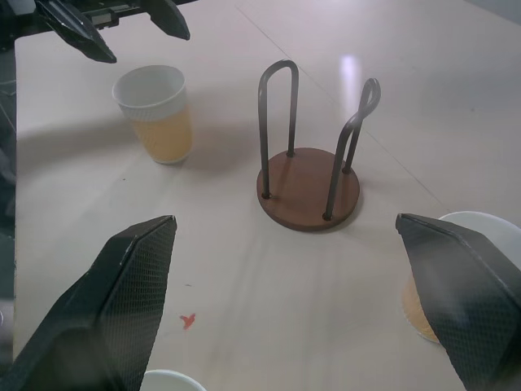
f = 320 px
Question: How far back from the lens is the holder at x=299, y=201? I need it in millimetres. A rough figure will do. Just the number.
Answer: 320

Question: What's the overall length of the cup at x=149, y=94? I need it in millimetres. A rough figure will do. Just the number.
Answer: 109

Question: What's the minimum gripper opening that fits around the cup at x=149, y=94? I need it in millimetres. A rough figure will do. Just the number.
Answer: 62

